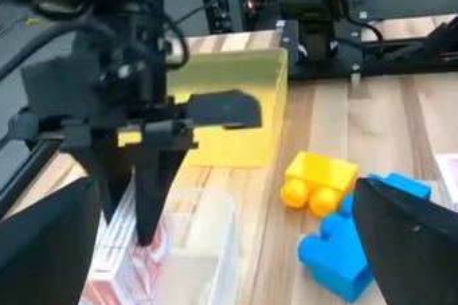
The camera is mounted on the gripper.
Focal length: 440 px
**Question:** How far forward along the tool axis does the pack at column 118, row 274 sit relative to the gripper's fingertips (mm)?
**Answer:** 129 mm

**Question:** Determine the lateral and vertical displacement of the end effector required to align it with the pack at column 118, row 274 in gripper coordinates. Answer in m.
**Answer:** Left: 0.057 m, down: 0.127 m

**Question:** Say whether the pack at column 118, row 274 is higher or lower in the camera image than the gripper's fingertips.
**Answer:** Lower

